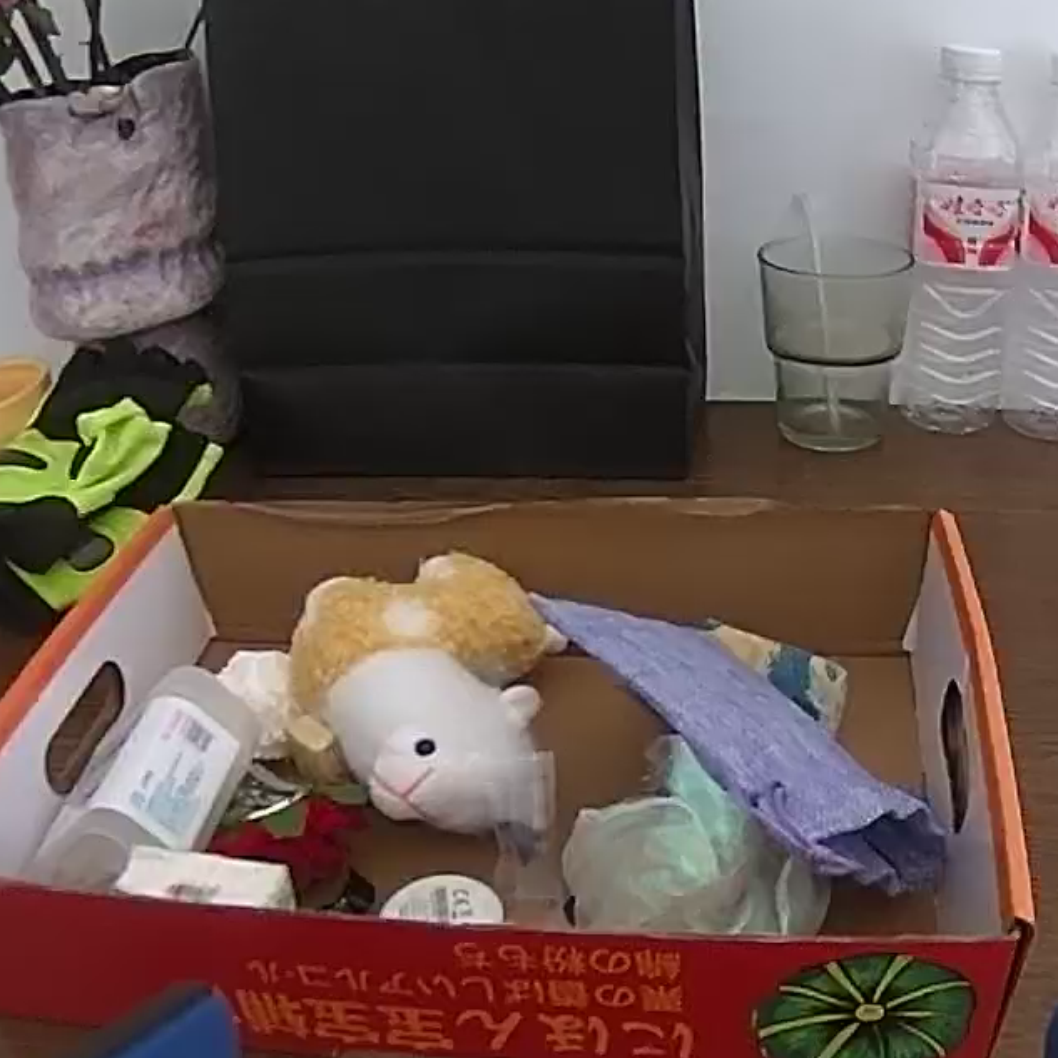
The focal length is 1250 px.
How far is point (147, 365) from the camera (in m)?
0.626
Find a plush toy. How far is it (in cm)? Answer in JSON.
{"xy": [393, 701], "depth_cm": 41.5}
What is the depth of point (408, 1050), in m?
0.349
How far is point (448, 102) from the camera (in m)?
0.560
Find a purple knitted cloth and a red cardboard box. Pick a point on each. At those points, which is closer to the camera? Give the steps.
Purple knitted cloth: pixel (803, 784), depth ≈ 35.5 cm
Red cardboard box: pixel (886, 1003), depth ≈ 31.5 cm
Comparison: 31.5 < 35.5
Answer: red cardboard box
